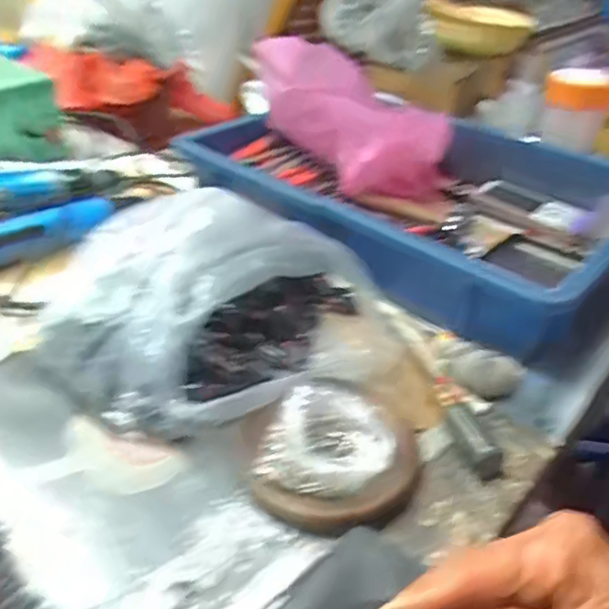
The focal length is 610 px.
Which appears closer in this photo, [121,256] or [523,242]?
[121,256]

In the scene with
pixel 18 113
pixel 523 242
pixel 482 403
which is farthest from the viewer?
pixel 18 113

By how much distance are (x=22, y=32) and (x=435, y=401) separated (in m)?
0.903

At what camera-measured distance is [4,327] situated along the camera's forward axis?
506 mm

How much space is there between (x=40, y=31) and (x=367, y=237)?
751 millimetres

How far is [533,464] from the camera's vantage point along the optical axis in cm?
39.8

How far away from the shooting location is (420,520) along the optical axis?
36.1cm

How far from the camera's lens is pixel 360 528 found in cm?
34.4

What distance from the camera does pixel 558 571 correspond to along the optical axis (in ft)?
0.737

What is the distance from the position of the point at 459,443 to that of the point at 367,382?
0.077 metres

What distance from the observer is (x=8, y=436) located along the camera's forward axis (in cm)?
41.4

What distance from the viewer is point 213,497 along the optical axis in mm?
371

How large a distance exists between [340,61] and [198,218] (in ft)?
0.967

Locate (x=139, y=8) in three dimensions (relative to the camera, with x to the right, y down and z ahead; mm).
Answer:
(-285, -512, 1053)

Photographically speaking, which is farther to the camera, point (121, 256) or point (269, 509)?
point (121, 256)

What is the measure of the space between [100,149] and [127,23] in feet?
1.246

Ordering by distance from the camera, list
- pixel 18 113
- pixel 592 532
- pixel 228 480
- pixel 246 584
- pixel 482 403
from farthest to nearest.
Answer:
pixel 18 113, pixel 482 403, pixel 228 480, pixel 246 584, pixel 592 532

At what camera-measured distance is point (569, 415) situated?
420 mm

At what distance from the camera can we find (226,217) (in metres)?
0.497

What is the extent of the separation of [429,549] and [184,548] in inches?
5.45

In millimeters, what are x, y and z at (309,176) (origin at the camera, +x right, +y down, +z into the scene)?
(5, -135, 642)

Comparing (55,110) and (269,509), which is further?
(55,110)

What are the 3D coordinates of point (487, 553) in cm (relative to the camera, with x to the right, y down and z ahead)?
(7.2, 9.7, 23.8)
